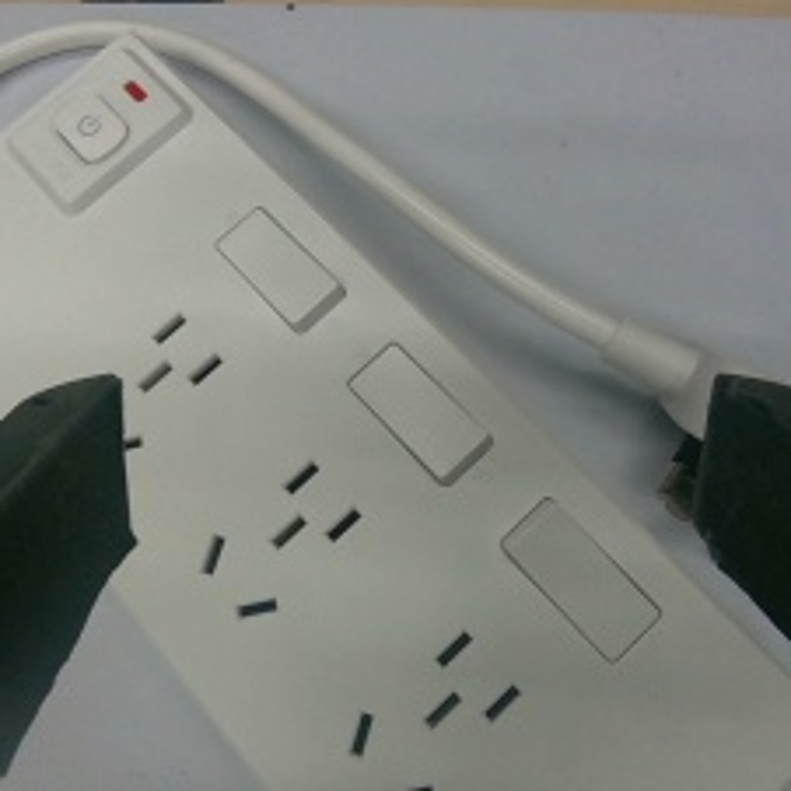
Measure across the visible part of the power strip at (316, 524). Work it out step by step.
Physical size ≈ 8.3 cm
Edges: (174, 667), (473, 368)
Apparent size = √((473 − 174)² + (667 − 368)²) = 423 px
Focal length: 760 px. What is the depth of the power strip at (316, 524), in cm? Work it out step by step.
Depth = focal length × physical size ÷ apparent size = 760 × 8.3 ÷ 423 = 14.9 cm
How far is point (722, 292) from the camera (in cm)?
18.1
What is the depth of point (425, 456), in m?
0.15
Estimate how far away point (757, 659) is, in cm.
13.6
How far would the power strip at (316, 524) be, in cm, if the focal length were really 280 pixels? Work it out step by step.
Depth = focal length × physical size ÷ apparent size = 280 × 8.3 ÷ 423 = 5.5 cm
